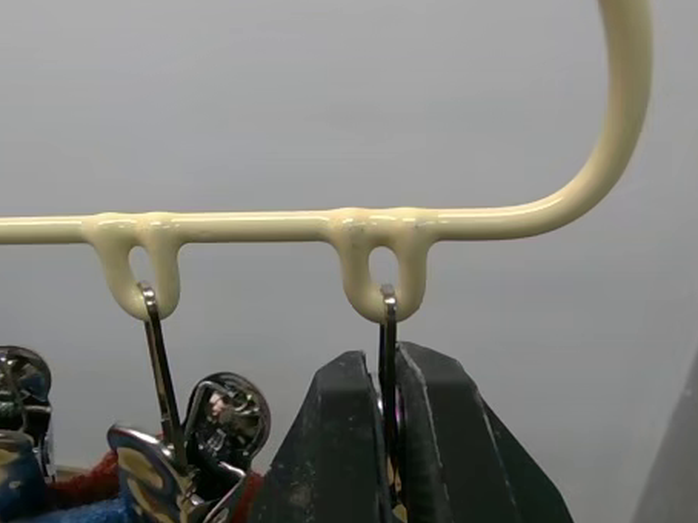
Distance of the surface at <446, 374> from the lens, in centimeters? 8.5 cm.
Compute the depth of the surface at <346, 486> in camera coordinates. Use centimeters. 6.5 cm.
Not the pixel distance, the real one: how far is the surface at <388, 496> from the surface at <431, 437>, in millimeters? 10 mm.
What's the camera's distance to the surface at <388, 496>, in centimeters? 6.6 cm.
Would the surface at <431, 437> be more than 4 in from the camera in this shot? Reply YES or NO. NO.
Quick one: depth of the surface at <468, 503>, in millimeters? 63 mm.
